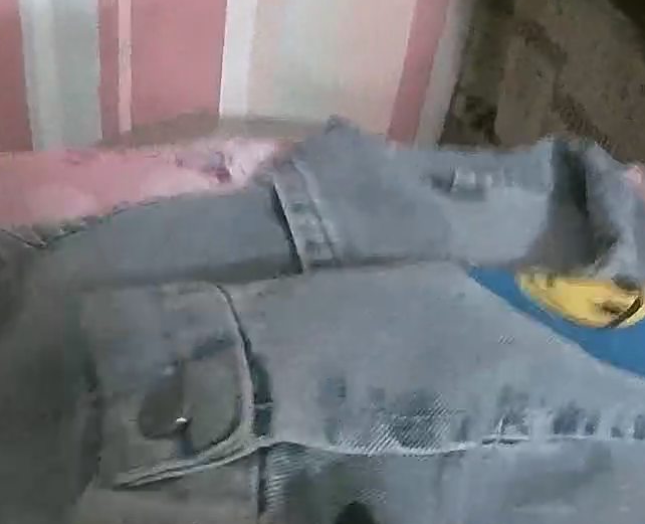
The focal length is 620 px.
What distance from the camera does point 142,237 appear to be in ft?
0.692

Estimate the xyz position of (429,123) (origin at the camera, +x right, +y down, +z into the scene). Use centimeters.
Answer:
(16.1, -20.1, 88.1)

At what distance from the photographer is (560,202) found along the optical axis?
0.274 metres

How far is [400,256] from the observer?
22.0cm

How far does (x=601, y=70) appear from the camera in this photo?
57.2cm

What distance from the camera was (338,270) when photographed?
0.206 m

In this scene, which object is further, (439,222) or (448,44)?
(448,44)

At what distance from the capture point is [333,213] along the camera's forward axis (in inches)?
9.04

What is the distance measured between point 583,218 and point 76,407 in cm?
22.3

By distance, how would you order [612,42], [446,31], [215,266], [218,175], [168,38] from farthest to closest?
[446,31] > [168,38] > [612,42] > [218,175] > [215,266]

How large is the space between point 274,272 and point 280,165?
0.213 feet

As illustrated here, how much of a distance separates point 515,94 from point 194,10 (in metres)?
0.392

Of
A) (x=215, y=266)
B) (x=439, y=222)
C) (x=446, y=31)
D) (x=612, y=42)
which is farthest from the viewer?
(x=446, y=31)

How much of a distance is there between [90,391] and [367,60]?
0.727m

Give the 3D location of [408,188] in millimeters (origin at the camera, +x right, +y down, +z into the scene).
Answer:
(35, -30, 247)

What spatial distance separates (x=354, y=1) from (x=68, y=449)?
2.358ft

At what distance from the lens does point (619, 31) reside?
1.736 ft

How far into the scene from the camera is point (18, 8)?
612mm

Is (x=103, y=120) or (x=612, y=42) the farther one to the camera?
(x=103, y=120)

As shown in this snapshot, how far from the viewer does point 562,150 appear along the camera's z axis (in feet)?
1.002

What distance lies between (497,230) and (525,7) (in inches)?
21.22

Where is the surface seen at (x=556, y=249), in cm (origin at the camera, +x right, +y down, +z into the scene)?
(9.7, -0.8, 24.4)

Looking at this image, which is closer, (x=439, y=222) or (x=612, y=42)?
(x=439, y=222)
